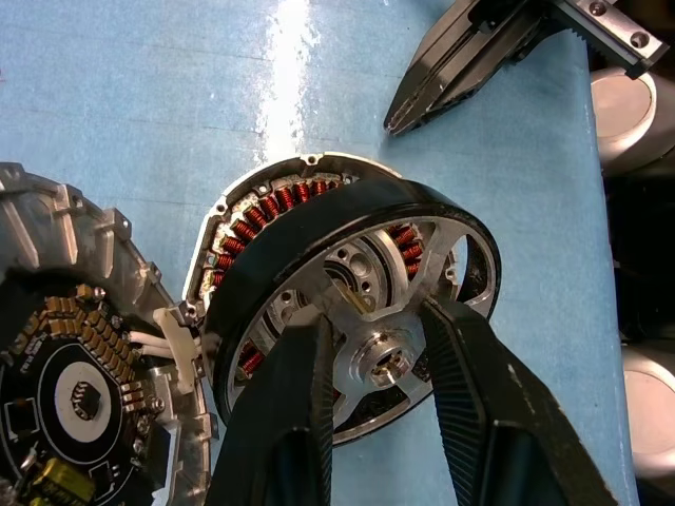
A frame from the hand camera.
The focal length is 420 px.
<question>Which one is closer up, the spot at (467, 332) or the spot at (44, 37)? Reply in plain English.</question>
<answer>The spot at (467, 332), by the look of it.</answer>
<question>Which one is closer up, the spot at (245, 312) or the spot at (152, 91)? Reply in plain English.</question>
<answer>The spot at (245, 312), by the look of it.</answer>
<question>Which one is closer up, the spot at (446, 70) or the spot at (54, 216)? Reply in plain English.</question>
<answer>The spot at (54, 216), by the look of it.</answer>
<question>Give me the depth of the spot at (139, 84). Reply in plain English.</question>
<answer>18.1 cm from the camera.</answer>
